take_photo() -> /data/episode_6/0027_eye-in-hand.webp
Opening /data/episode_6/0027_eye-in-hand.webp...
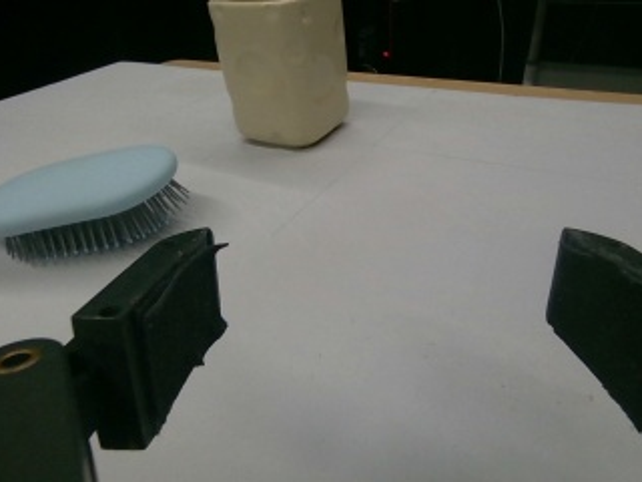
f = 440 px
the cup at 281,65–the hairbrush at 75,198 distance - 6.3 in
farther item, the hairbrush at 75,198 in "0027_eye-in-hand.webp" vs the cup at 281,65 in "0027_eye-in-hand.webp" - The cup
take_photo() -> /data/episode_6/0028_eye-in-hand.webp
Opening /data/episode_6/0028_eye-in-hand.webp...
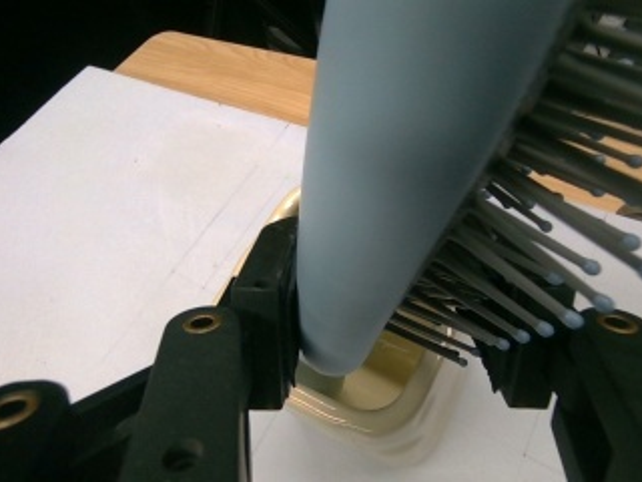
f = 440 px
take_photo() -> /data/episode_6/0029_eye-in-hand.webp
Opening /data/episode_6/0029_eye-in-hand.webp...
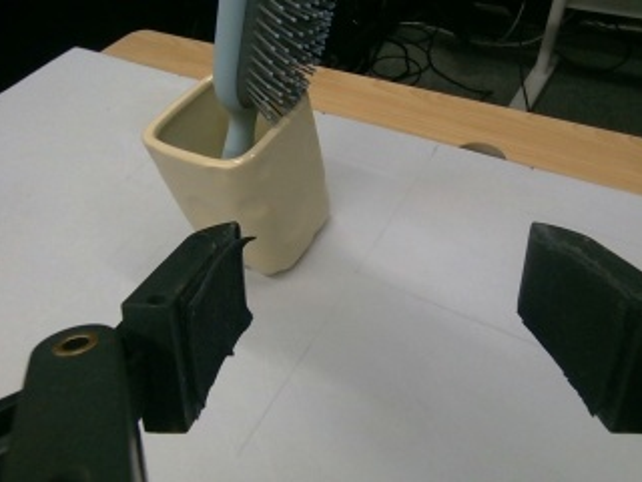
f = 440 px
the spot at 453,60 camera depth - 66.4 in
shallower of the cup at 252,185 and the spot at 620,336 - The spot at 620,336
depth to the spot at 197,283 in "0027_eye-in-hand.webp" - 3.4 in
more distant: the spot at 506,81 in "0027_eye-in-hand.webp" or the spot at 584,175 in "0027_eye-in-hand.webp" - The spot at 506,81 in "0027_eye-in-hand.webp"
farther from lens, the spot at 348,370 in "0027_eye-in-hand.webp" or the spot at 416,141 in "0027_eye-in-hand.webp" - The spot at 416,141 in "0027_eye-in-hand.webp"
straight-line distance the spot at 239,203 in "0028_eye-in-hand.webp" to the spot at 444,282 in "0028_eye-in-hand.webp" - 10.4 in
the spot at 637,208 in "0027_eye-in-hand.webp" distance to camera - 9.4 in
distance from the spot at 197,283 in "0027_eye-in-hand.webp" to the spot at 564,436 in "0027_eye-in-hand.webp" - 5.2 in
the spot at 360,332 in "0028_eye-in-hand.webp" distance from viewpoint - 3.2 in
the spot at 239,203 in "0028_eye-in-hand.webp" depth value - 13.0 in
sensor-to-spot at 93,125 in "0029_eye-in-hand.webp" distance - 18.6 in
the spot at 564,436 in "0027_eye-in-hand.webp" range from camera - 5.6 in
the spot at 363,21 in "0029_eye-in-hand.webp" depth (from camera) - 71.2 in
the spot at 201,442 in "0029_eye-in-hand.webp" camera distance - 9.8 in
